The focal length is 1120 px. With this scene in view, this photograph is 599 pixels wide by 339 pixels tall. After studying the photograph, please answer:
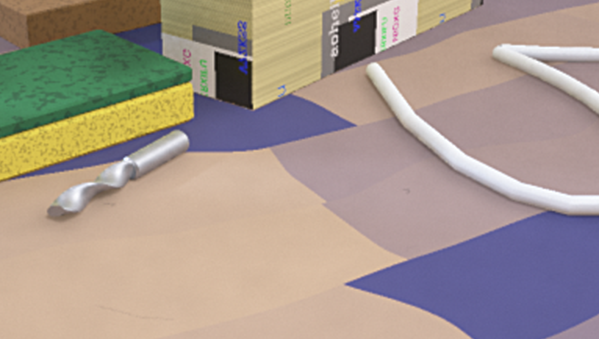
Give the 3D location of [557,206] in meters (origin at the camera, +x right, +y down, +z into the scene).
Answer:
(0.089, 0.013, 0.401)

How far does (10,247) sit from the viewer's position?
0.375 m

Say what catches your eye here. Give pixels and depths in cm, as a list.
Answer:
- sponge (35, 107): 42.7 cm

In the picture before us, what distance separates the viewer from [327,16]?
51.2 cm

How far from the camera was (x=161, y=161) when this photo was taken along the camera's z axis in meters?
0.431

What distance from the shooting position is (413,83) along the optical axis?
51.8 centimetres

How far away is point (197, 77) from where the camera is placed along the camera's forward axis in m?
0.501

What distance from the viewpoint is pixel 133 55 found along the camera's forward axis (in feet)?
1.576

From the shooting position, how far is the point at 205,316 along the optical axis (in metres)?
0.339

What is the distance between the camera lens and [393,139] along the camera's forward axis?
1.512 ft
